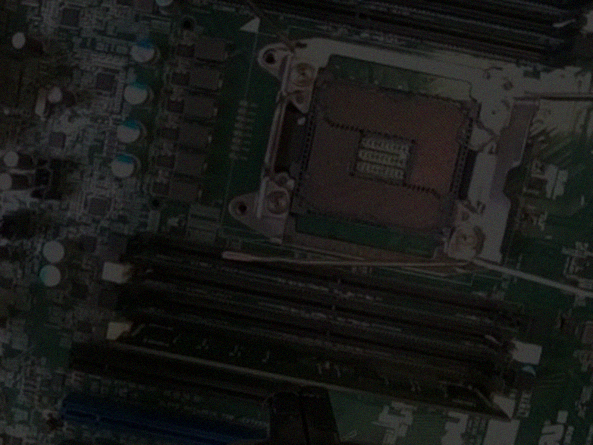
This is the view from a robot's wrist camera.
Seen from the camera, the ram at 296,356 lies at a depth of 8.2 inches.
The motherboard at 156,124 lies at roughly 8.3 inches from the camera.
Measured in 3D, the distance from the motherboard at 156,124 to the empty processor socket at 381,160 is 3.3 inches.
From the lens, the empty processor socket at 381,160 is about 8.4 inches away.
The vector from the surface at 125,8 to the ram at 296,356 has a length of 5.5 inches.
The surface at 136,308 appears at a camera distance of 8.2 inches.
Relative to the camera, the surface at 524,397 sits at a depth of 8.9 inches.
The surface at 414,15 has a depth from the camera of 8.3 inches.
